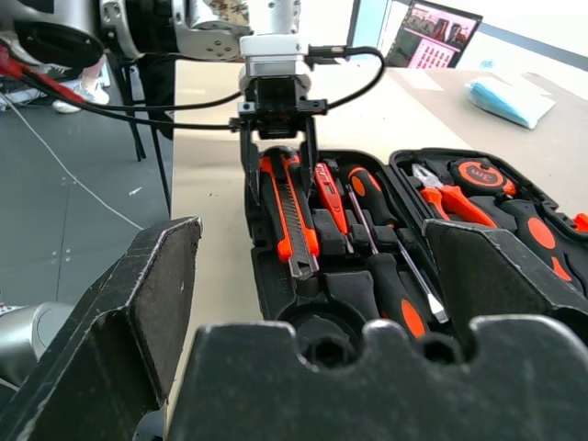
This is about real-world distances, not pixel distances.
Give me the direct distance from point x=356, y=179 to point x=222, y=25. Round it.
18 centimetres
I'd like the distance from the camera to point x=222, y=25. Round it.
30 centimetres
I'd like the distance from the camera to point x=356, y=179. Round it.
36 centimetres
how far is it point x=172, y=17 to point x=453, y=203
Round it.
29 centimetres
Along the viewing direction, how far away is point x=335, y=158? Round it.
39 centimetres
